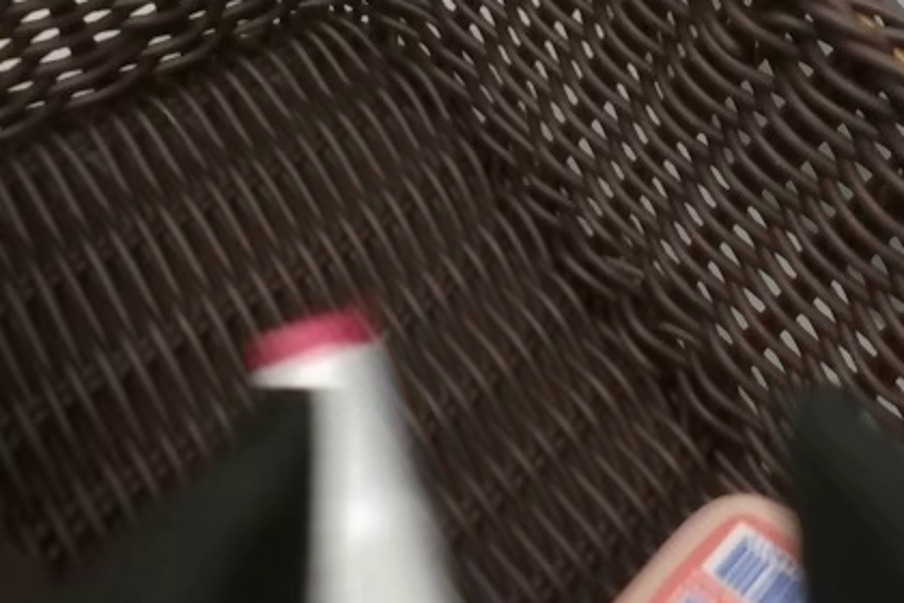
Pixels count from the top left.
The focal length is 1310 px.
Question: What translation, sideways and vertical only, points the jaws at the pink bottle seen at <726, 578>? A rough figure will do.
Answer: right: 2 inches, down: 4 inches

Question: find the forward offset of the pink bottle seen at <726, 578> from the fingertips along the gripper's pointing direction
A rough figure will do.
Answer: 4 inches

